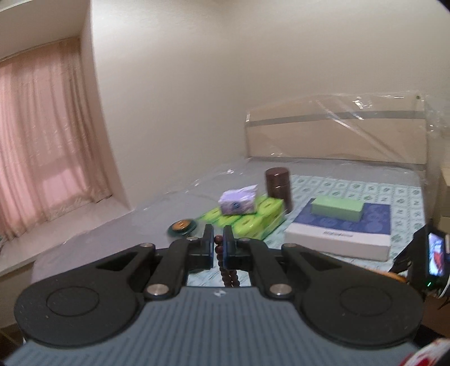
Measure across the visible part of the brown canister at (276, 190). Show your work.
True size: about 10.1 cm
Edge pixels: (266, 191), (290, 189)
Size in pixels = sqrt((290 - 266)^2 + (191 - 189)^2) = 24 px
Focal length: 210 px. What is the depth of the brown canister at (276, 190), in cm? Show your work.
Distance from the camera = focal length * true size / size in pixels = 210 * 10.1 / 24 = 88.4 cm
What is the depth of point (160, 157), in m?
1.400
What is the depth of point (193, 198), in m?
1.284
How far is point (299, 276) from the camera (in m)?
0.070
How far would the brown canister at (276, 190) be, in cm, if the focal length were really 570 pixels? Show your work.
Distance from the camera = focal length * true size / size in pixels = 570 * 10.1 / 24 = 239.9 cm
